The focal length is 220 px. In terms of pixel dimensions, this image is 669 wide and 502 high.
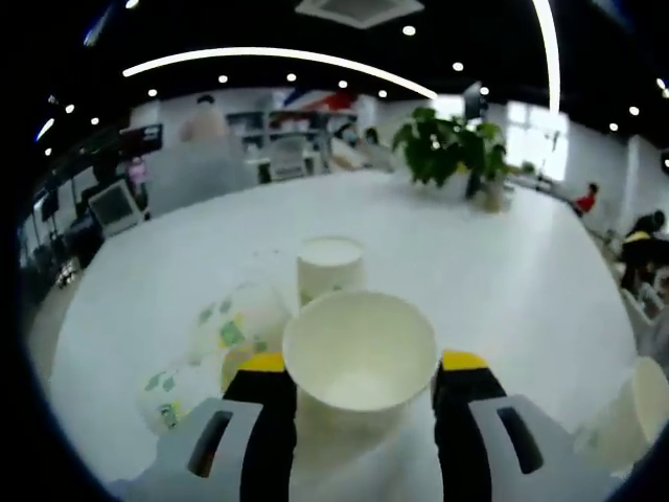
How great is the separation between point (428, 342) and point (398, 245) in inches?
11.18

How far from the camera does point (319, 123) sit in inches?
137.69

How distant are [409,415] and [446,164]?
61.6 centimetres

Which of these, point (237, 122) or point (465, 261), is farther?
point (237, 122)

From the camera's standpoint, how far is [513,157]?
12.631 ft

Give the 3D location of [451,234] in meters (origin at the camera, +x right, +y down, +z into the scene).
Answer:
(0.188, -0.045, 0.422)

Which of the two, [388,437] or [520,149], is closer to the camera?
[388,437]

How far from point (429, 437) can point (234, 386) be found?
0.432 ft

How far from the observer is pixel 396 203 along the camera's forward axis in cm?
60.3

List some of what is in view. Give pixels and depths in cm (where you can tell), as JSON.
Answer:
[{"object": "white table", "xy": [502, 251], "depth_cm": 36.5}, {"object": "upside-down cup", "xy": [330, 268], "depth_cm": 15.0}, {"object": "upright paper cup", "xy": [359, 360]}]

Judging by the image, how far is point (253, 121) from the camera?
3.809 metres

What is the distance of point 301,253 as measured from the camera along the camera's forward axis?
16.3 cm

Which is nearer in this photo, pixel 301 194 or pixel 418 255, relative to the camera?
pixel 418 255

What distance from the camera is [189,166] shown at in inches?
24.81

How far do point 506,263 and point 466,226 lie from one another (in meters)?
0.164

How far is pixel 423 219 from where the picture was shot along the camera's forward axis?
0.494 metres

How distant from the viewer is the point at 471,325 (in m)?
0.209

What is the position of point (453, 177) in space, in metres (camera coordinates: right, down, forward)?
(0.287, -0.241, 0.598)
